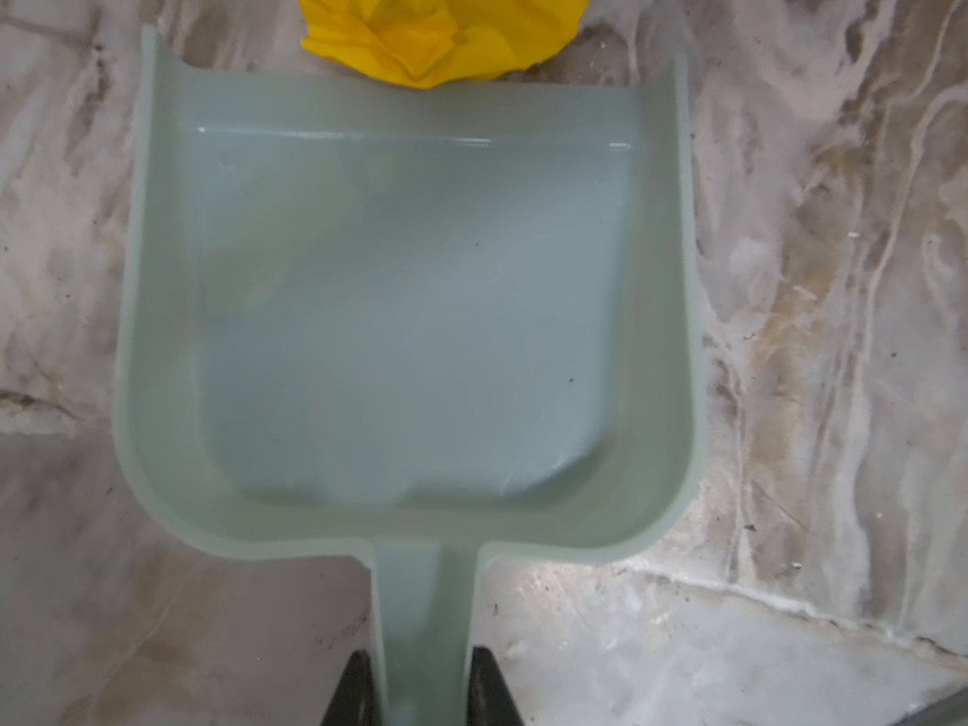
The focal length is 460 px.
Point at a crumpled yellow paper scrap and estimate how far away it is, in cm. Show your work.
Position in the image: (434, 30)
Endpoints: (304, 38), (573, 38)
Span in pixels = 573 - 304 = 269 px
Physical span ≈ 6.8 cm
Distance from the camera = focal length × physical span / span in pixels = 460 × 6.8 / 269 = 11.6 cm
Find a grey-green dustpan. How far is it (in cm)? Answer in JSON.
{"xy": [407, 306], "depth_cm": 12.1}
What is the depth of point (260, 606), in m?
0.124
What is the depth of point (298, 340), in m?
0.120
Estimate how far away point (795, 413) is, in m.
0.123
